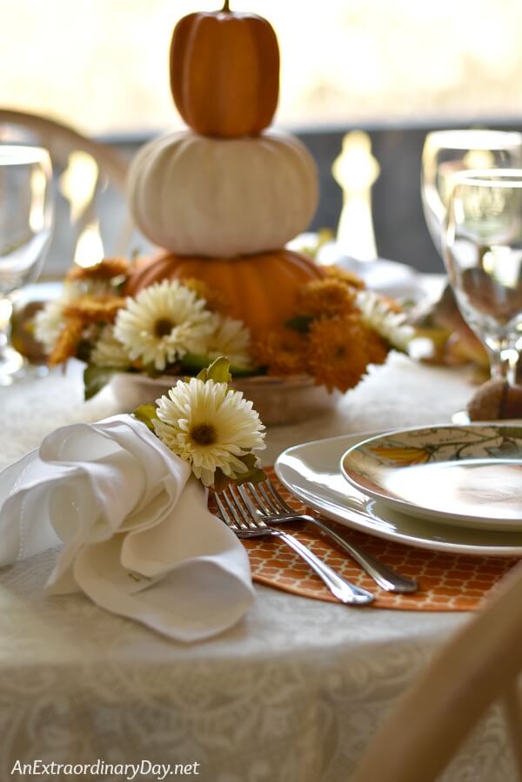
The distance between the lens and the white daisy at column 209, row 427 is 1.1 m.
Between pixel column 503, row 457 and the orange pumpkin at column 238, row 282, the object deeper in the scene is the orange pumpkin at column 238, row 282.
The estimated distance from the floral wreath at column 211, row 334 to the silver fork at column 282, row 513 is 0.3 m.
The camera is separated from the silver fork at column 282, row 513 by 1.1 m.
The white pumpkin at column 223, row 193 appears at a camera distance of 1.4 m.
Going straight from the white pumpkin at column 223, row 193 to the orange chrysanthemum at column 343, row 351 covers 0.2 m.
In camera coordinates, the orange chrysanthemum at column 343, row 351 has a depth of 1.4 m.
Looking at pixel column 303, row 628 and pixel column 208, row 152, the camera sits closer to pixel column 303, row 628.
